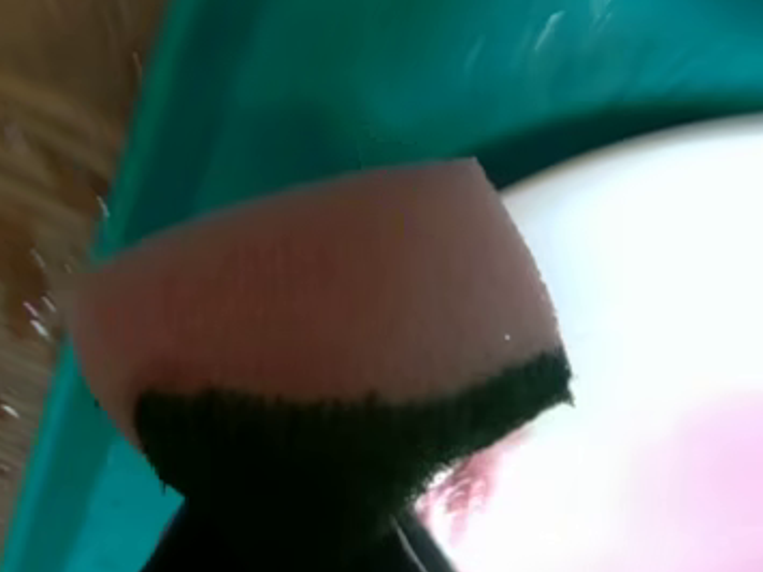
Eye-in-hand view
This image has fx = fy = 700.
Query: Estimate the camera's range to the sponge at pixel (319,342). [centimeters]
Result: Depth: 6.6 cm.
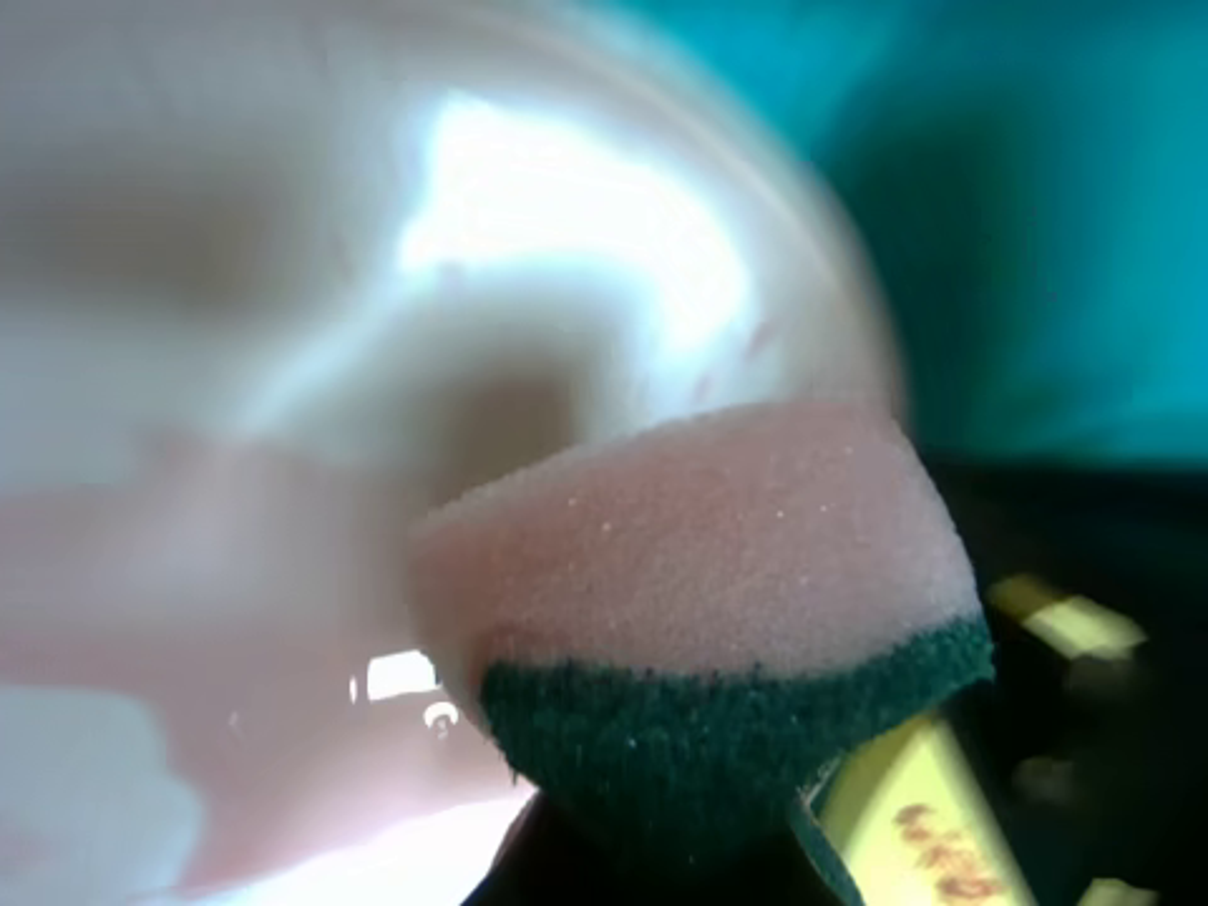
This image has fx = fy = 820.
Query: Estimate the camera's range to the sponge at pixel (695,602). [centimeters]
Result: Depth: 6.8 cm.
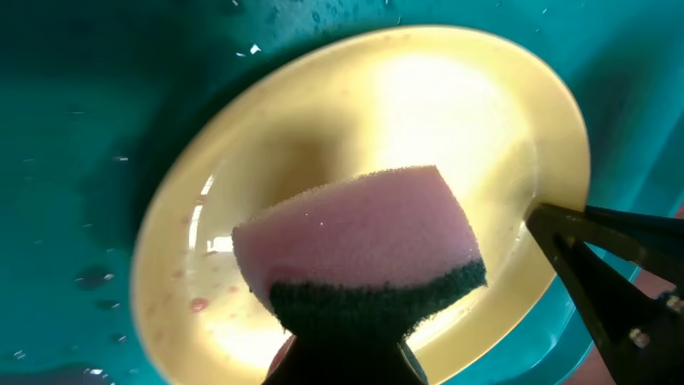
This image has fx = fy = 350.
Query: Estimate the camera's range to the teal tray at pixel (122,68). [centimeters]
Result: Depth: 9.7 cm.
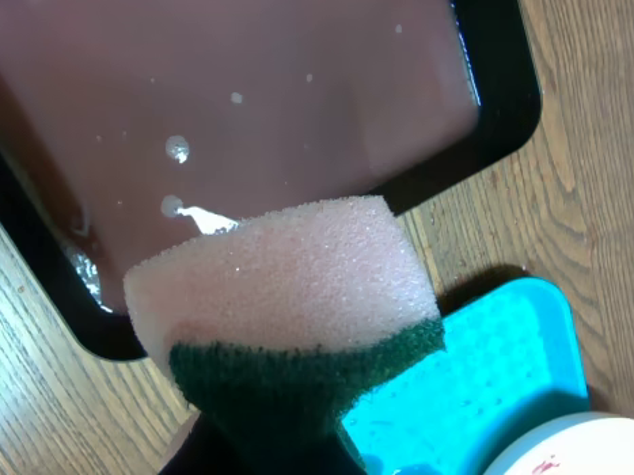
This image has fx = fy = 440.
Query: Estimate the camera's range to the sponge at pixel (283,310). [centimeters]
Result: Depth: 7.1 cm.
